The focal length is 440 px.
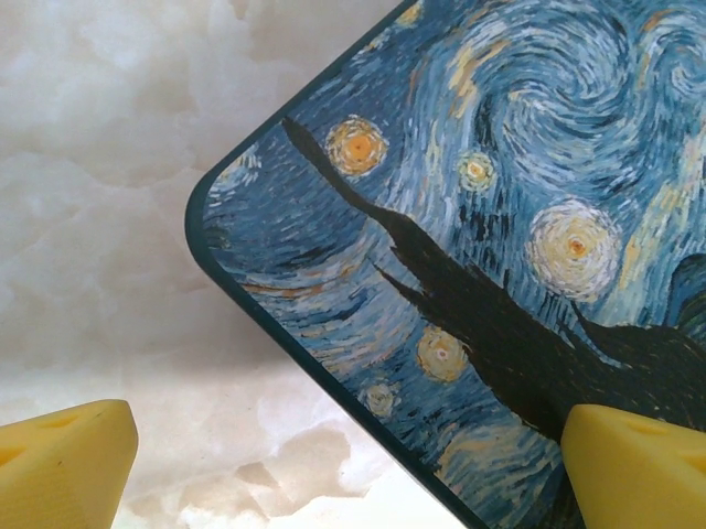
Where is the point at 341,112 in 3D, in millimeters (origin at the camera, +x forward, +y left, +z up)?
(92, 1, 33)

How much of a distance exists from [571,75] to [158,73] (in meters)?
0.141

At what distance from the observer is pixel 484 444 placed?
0.090 meters

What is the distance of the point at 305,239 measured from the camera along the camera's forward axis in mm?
90

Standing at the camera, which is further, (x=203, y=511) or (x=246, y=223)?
(x=203, y=511)

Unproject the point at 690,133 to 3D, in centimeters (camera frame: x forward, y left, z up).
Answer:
(10.4, -8.3, 3.3)

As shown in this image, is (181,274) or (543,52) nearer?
(543,52)

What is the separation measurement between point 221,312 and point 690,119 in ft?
0.485

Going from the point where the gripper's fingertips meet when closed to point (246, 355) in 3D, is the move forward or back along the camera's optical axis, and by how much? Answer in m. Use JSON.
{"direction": "forward", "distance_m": 0.062}

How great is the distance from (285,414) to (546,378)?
0.095m

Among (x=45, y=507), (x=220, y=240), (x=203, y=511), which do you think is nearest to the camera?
(x=45, y=507)

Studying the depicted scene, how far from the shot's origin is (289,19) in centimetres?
17.3

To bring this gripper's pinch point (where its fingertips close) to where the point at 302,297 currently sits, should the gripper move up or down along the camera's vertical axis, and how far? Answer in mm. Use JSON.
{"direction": "up", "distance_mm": 28}

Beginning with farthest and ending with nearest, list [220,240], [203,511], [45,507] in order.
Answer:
[203,511]
[220,240]
[45,507]

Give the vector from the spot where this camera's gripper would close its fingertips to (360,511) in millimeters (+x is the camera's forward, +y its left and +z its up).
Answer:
(62, -4, -54)

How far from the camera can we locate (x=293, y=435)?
0.156 meters

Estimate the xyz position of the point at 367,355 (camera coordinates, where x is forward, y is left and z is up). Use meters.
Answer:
(0.089, -0.005, -0.018)

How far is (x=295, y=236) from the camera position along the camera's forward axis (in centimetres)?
9.0

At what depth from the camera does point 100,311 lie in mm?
150

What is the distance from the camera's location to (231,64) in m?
0.167

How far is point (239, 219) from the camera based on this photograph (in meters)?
0.090

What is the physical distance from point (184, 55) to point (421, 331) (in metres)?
0.143

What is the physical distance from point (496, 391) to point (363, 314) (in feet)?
0.108

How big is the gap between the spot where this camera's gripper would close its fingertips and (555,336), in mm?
49

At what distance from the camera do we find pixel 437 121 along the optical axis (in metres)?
0.095

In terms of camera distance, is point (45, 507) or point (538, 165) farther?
point (538, 165)

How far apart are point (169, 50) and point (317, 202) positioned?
4.65 inches
